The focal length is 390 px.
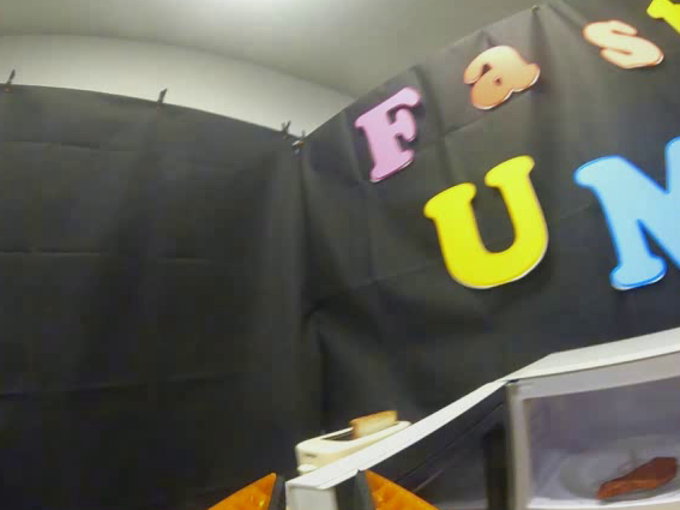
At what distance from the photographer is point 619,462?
36.2 centimetres

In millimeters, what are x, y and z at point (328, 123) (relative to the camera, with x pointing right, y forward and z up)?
(-41, 1462, 596)

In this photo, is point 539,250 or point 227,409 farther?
point 227,409

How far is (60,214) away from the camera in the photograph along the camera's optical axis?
869 mm

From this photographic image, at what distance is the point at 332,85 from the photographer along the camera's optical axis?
9.032ft

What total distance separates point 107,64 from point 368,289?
1862 millimetres

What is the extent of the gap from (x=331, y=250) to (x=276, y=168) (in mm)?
456

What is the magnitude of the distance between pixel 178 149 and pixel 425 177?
796 millimetres

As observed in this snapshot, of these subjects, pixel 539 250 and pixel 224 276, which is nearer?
pixel 539 250

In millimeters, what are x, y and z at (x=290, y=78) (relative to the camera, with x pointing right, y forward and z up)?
(-316, 2461, 1419)

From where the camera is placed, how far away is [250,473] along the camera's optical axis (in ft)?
2.903

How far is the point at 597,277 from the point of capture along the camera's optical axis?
683mm

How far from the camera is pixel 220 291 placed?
107.6cm

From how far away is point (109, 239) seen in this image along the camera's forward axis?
93.7cm

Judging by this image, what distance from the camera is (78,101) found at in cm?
101.5

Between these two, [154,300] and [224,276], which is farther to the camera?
[224,276]

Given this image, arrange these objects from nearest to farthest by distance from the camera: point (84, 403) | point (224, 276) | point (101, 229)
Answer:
point (84, 403), point (101, 229), point (224, 276)

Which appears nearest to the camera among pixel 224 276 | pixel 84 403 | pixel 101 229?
pixel 84 403

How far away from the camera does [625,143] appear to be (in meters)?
0.677

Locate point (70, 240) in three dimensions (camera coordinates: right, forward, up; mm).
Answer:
(-703, 863, 76)

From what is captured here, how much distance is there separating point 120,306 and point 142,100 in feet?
2.874

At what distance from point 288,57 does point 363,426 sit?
2.649 meters

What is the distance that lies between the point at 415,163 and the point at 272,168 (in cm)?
56.1
